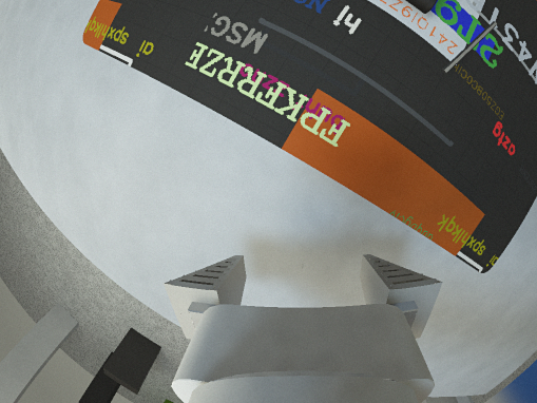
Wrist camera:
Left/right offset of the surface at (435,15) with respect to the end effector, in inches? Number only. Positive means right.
+4

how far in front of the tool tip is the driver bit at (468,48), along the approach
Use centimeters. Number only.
3

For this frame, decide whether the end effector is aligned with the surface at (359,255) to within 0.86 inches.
No

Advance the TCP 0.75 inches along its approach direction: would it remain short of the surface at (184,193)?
Yes

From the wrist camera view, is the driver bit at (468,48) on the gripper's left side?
No

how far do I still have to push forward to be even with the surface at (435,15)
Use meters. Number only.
0.03

